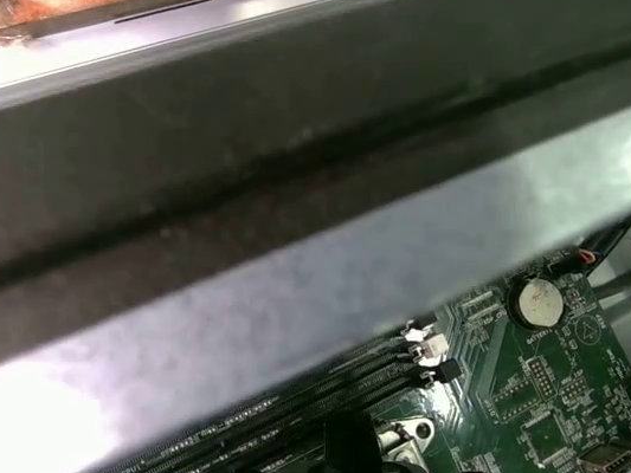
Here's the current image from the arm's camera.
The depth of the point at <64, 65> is 20.2 cm.
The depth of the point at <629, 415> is 18.8 cm.
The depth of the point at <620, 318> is 21.5 cm.
